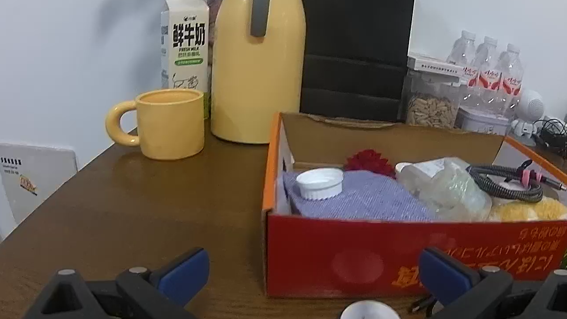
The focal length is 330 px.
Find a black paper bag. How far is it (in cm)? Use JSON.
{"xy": [357, 36], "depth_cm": 55.6}
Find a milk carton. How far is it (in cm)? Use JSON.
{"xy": [186, 41], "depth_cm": 49.3}
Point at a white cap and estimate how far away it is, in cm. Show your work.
Position in the image: (320, 182)
Endpoints: (296, 186), (342, 182)
Size in pixels = √((342 − 296)² + (186 − 182)²) = 46 px
Real size ≈ 4.0 cm
Distance from the camera = focal length × real size ÷ size in pixels = 330 × 4.0 ÷ 46 = 28.7 cm
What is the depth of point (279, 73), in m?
0.449
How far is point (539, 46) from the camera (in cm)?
64.9
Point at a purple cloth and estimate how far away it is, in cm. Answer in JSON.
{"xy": [360, 198], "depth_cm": 26.8}
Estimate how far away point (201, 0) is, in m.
0.496
